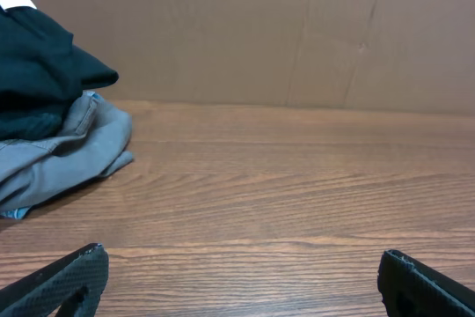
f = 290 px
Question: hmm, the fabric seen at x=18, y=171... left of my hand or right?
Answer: Left

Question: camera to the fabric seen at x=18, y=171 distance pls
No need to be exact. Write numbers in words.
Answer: Two hundred seventy-five millimetres

